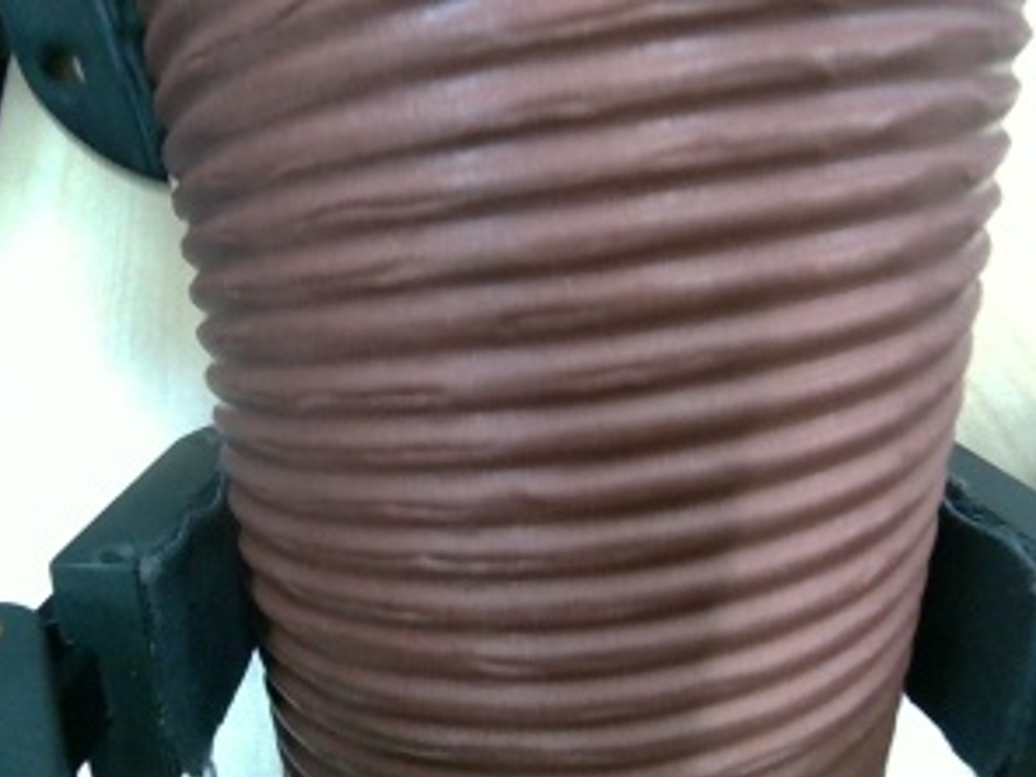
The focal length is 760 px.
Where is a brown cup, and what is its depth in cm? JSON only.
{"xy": [589, 246], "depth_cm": 4.6}
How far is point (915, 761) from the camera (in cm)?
14.8
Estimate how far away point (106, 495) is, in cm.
19.1
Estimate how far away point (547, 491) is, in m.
0.051
